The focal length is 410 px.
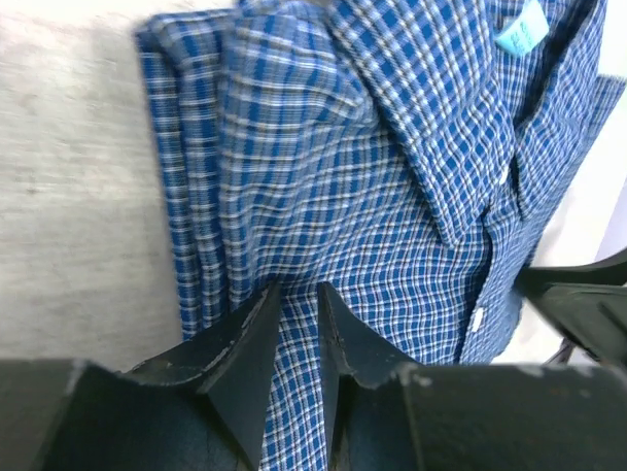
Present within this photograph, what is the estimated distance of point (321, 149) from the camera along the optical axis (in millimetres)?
127

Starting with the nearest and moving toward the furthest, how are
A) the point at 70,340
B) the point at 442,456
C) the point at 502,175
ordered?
the point at 442,456 < the point at 70,340 < the point at 502,175

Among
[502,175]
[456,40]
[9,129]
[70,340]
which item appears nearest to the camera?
[9,129]

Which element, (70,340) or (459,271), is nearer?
(70,340)

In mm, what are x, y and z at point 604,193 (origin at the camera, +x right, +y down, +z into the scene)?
(359, -52, 498)

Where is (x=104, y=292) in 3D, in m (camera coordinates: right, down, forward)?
(-0.058, 0.016, 0.111)

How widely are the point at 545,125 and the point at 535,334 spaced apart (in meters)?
0.374

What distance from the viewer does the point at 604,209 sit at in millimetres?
529

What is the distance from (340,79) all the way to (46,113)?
72 millimetres

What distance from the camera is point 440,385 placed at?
32 mm

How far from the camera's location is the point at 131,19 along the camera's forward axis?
95 mm

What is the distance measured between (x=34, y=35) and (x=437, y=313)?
7.60 inches

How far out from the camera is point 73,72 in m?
0.091

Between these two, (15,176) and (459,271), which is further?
(459,271)

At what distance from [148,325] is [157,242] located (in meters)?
0.027

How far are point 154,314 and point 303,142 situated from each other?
0.226 feet

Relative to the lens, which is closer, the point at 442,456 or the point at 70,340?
the point at 442,456

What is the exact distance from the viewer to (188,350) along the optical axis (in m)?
0.083

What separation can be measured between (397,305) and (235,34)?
5.27 inches

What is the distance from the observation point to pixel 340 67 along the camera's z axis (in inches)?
4.39

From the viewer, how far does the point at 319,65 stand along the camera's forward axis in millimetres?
105

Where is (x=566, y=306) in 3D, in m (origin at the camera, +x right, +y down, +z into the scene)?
(0.173, 0.048, 0.274)

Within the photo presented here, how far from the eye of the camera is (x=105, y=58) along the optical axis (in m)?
0.094
